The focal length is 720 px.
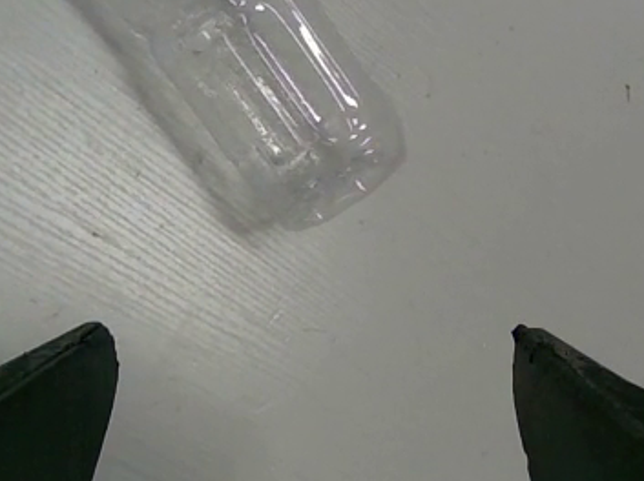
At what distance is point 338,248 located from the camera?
1.050 ft

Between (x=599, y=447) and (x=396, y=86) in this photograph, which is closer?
(x=599, y=447)

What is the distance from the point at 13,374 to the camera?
0.11 m

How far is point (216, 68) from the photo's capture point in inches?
11.79

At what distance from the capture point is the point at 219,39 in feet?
0.99

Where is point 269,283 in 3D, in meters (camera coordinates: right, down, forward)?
(-0.022, 0.018, 0.304)

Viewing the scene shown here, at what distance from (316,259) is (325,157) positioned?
4.6cm

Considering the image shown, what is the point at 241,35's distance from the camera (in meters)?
0.30

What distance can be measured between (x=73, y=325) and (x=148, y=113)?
0.286ft

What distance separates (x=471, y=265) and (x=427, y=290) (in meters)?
0.03

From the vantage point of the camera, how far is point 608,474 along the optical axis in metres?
0.09

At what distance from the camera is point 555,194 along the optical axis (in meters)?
0.38

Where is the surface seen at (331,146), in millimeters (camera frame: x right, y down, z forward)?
(4, -42, 322)

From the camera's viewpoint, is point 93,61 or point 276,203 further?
point 276,203

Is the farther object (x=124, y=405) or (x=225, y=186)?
(x=225, y=186)

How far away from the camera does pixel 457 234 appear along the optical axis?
350 mm

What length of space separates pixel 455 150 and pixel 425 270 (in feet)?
0.20
